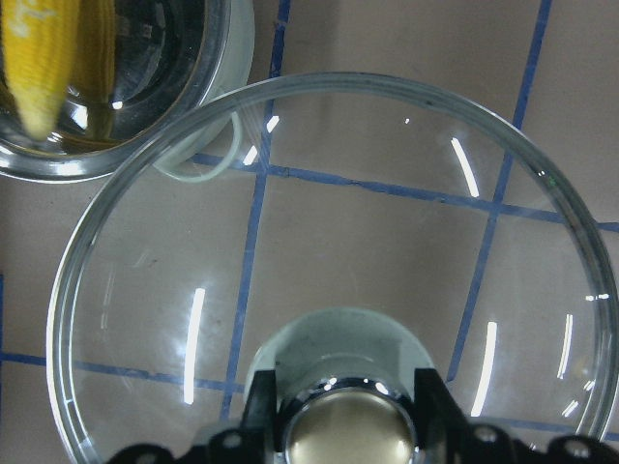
Pixel x=274, y=245 sits 45.4 centimetres from the camera.
The depth of pixel x=127, y=28 is 37.6 centimetres.
The z-distance from the camera to pixel x=391, y=141 is 43.4 centimetres.
